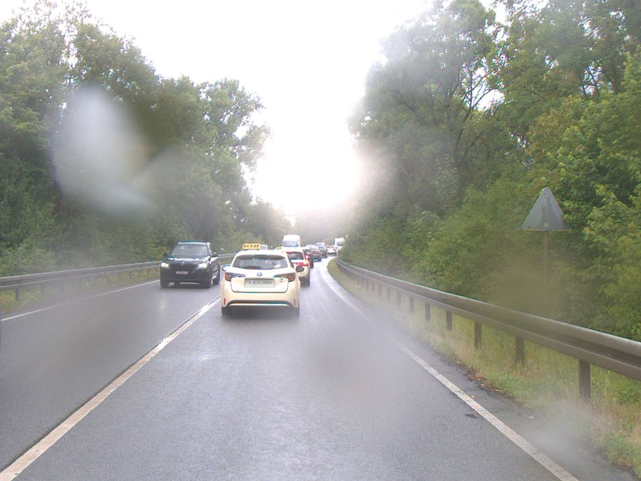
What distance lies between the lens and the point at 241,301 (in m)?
15.9

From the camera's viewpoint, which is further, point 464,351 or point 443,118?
point 443,118

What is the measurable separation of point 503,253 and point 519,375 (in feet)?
30.1

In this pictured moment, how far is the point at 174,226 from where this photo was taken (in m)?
59.0

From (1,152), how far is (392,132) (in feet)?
50.4

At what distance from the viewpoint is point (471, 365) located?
9760 mm

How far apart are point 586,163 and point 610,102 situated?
103cm

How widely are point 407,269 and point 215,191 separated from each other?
36354 millimetres

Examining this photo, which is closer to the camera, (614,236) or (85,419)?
(85,419)

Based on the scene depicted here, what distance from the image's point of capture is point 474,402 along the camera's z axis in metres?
7.72

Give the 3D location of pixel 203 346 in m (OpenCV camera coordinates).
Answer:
(-1.84, 1.59, 11.92)

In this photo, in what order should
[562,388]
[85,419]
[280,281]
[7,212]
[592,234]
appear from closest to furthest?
[85,419], [562,388], [592,234], [280,281], [7,212]

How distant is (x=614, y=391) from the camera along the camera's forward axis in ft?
26.3

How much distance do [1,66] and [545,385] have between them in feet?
95.4

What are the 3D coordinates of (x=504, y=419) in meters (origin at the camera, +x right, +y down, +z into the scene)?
(1.67, 1.55, 7.01)

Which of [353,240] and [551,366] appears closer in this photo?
[551,366]

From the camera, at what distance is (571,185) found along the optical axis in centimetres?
1626

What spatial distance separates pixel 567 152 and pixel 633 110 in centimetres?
183

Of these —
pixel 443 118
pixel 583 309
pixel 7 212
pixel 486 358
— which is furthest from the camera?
pixel 443 118

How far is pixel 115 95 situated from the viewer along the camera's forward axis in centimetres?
4346

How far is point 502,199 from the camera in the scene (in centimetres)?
2249

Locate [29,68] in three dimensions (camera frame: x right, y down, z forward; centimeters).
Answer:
(-1291, -725, 3330)

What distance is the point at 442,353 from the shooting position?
11.3 metres
